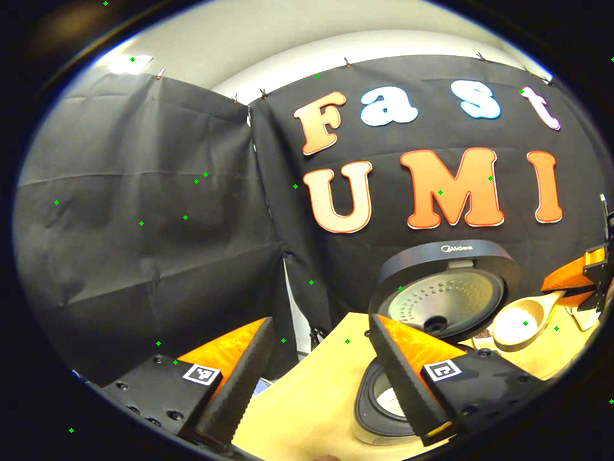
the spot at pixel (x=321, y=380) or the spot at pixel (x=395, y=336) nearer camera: the spot at pixel (x=395, y=336)
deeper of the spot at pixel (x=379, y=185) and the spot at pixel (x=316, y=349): the spot at pixel (x=379, y=185)
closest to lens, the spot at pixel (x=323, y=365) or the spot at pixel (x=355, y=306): the spot at pixel (x=323, y=365)
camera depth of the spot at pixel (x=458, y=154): 52.6 centimeters
